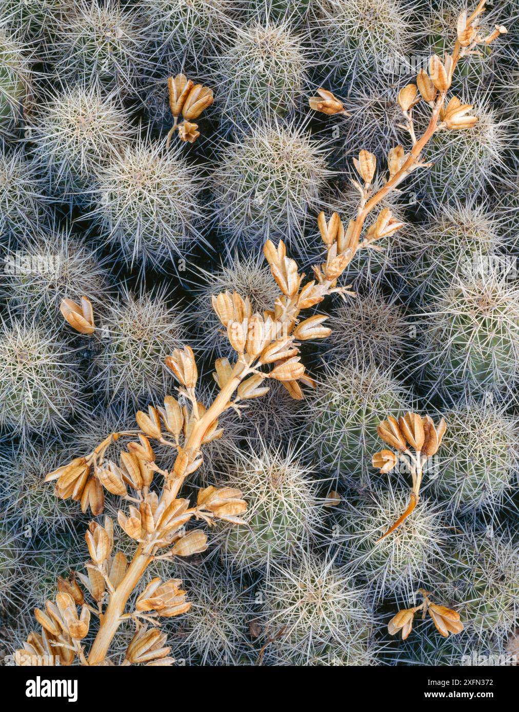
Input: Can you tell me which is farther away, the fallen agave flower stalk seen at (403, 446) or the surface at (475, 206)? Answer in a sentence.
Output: It would be the surface at (475, 206).
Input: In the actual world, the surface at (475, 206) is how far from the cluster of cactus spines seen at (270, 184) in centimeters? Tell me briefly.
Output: 12.6 centimetres or so.
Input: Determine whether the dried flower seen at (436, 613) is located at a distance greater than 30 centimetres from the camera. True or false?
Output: true
